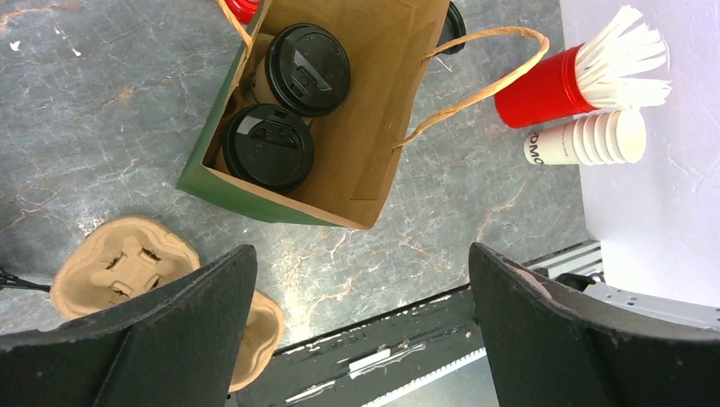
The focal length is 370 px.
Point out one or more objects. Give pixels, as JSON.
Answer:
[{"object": "open green paper bag", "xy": [255, 199]}]

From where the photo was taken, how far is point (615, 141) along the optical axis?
568 mm

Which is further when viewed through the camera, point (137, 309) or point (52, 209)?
point (52, 209)

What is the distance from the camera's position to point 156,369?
77mm

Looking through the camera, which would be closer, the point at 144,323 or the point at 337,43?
the point at 144,323

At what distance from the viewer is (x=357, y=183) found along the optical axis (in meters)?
0.287

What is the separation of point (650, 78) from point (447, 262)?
1.819 ft

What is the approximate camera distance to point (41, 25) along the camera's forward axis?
1.210ft

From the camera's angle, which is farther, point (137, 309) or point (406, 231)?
point (406, 231)

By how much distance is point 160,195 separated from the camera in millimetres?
417

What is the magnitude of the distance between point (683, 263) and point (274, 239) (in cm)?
78.2

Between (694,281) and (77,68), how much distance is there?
1036 mm

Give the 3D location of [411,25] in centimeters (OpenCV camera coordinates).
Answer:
(3.8, -15.1, 30.9)

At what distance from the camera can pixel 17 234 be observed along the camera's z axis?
356 mm

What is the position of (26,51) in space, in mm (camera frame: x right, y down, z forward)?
(-338, -153, 363)

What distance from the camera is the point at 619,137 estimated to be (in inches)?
22.22

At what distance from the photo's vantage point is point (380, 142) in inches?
10.97

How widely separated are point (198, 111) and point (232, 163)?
0.150 meters
